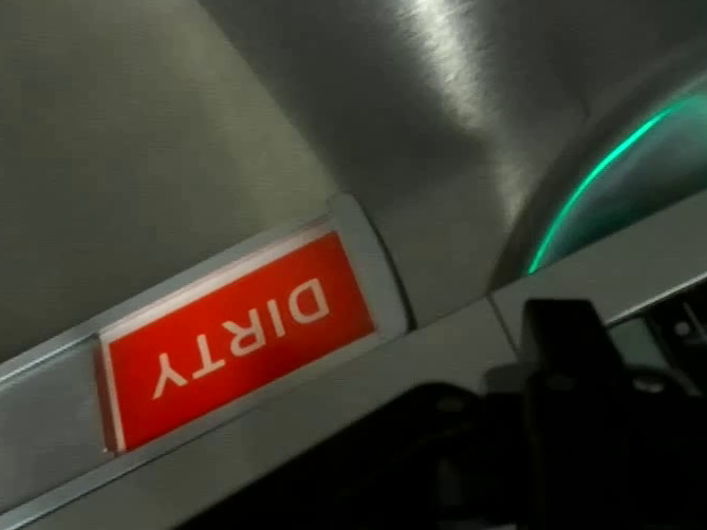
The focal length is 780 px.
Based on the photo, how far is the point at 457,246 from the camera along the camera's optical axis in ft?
0.699

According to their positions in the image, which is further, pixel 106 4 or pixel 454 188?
pixel 106 4

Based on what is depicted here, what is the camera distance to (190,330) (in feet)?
0.739

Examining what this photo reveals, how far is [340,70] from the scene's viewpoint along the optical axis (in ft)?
0.861

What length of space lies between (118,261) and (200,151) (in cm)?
4.5

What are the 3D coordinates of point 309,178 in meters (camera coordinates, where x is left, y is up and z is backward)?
(0.014, 0.027, -0.243)

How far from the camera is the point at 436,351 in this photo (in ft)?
0.619

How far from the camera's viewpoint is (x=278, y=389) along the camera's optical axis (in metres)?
0.204

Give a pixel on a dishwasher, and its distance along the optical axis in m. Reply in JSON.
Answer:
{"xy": [84, 132], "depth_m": 0.292}

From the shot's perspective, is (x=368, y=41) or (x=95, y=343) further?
(x=368, y=41)

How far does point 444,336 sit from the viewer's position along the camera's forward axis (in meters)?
0.189

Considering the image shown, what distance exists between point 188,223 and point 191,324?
0.133 feet

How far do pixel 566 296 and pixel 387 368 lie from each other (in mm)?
47

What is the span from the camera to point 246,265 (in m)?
0.230

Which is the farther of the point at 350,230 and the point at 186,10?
the point at 186,10

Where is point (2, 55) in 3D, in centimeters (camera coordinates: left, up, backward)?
(14.4, 8.7, -33.4)

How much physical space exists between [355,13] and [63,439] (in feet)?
0.550

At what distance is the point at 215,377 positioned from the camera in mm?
215
